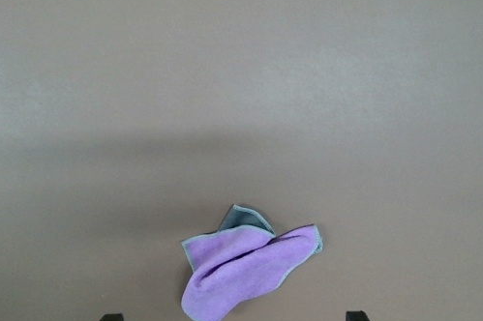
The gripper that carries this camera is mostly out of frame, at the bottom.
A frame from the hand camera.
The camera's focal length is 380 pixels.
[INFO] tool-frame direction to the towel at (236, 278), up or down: down
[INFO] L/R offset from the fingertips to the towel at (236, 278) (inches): left 0.8
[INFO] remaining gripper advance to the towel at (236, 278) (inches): 12.4
